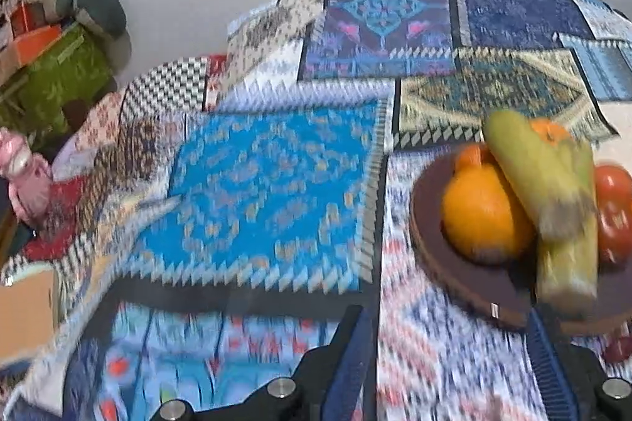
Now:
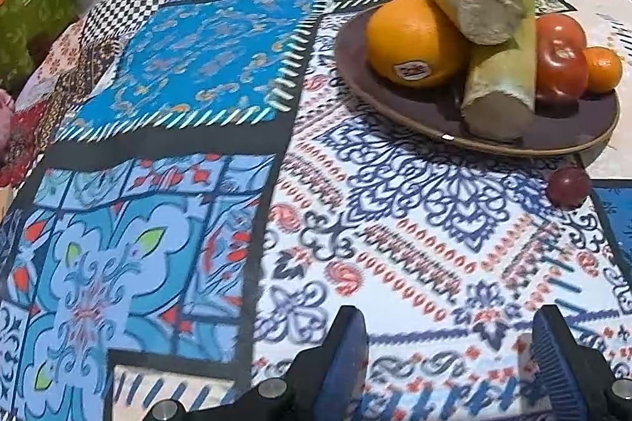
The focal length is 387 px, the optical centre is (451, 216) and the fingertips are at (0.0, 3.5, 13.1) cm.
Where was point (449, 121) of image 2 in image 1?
[520, 296]
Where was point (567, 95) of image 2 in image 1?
[619, 259]
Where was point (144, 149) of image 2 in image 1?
[230, 302]
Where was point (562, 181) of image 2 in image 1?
[614, 341]
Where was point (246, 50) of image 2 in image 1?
[317, 201]
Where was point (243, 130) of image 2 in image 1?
[332, 299]
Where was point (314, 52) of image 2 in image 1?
[385, 207]
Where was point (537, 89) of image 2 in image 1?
[598, 269]
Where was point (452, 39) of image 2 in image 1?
[524, 222]
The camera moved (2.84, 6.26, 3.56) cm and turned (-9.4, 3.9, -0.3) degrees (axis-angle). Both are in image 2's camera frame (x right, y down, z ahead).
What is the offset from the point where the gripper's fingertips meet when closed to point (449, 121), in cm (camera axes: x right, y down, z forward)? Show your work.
Match in image 1: (520, 296)
Lens distortion: small
With the camera's turn undone = (520, 296) rotated by (9.4, -3.9, 0.3) degrees = (492, 231)
Disparity in y = 231 - 121 = 110 px
Pixels from centre = 231 - 216 = 15 px
Depth = (focal length * move down - pixels from centre * move ahead) / disparity = (387 * 6.26 - 15 * 3.56) / 110 = (2422.62 - 53.4) / 110 = 2369.22 / 110 = 21.5 cm
Right of the camera = (x - centre x) * depth / focal length = (449 - 451) * 21.5 / 387 = -0.1 cm
Down from the camera = (y - centre y) * depth / focal length = (121 - 216) * 21.5 / 387 = -5.3 cm
Offset = (right, down, depth) - fingertips = (-0.1, -5.3, 21.5) - (0.0, 3.5, 13.1) = (-0.1, -8.8, 8.4) cm
Between the fingers? no
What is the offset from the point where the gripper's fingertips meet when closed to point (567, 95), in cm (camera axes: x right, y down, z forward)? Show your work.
Match in image 1: (619, 259)
Lens distortion: too large to triangulate
Depth by eye ~ 22.1 cm
Right of the camera ~ 7.1 cm
Down from the camera ~ -7.4 cm
Offset = (right, down, depth) - fingertips = (7.1, -7.4, 22.1) - (0.0, 3.5, 13.1) = (7.1, -10.9, 9.0) cm
Between the fingers? no
